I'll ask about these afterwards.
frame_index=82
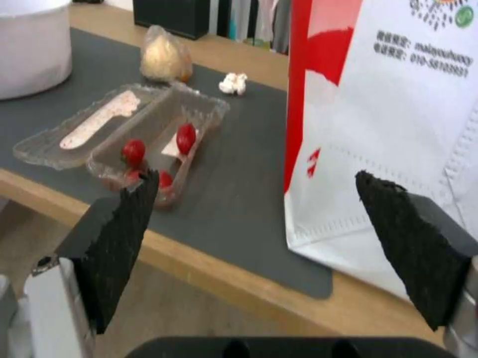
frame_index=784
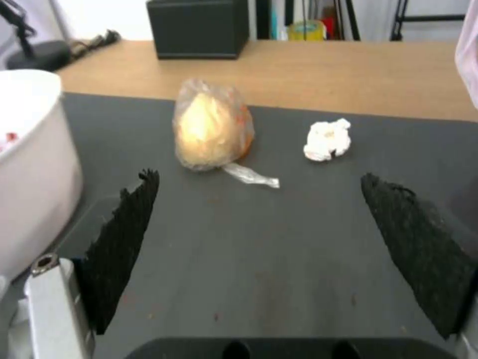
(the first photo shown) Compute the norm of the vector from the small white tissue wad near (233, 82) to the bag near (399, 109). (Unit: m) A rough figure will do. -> 0.36 m
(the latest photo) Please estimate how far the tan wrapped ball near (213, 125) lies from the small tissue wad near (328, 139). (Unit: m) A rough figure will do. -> 0.14 m
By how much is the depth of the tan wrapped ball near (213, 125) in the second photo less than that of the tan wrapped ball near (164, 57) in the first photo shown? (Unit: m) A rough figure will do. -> 0.18 m
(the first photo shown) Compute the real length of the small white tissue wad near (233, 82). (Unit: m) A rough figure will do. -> 0.05 m
